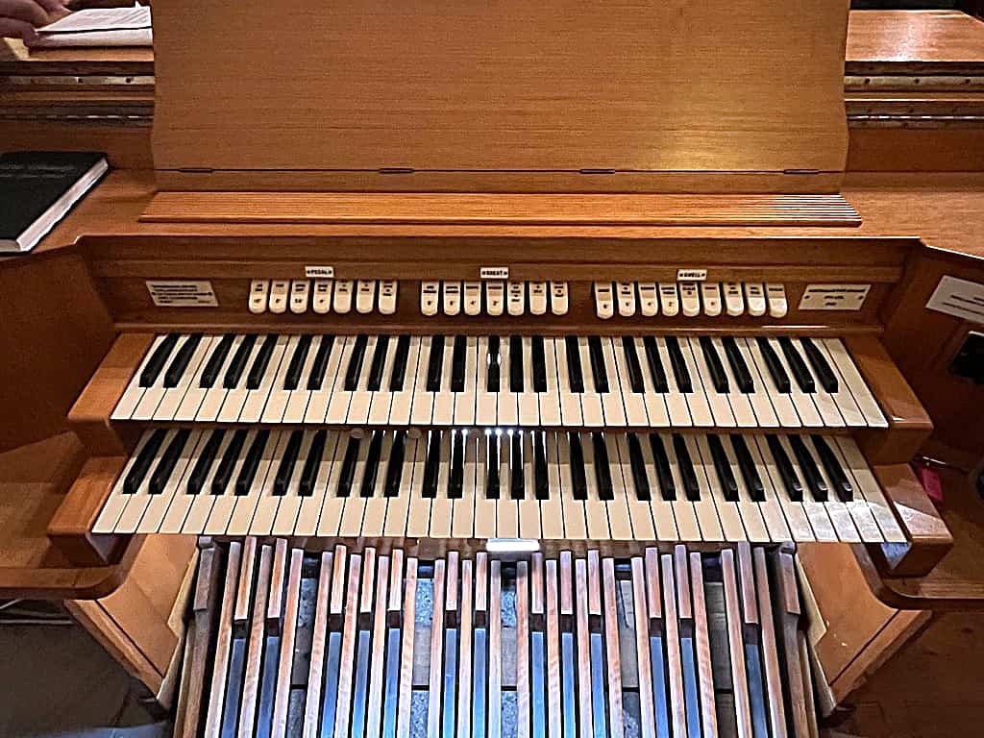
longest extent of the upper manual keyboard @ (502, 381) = 0.8 meters.
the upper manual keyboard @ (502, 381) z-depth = 1.3 meters.
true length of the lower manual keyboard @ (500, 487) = 0.8 meters.
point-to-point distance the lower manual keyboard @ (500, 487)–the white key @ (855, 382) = 0.4 meters.
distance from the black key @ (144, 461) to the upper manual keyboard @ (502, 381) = 0.4 meters.
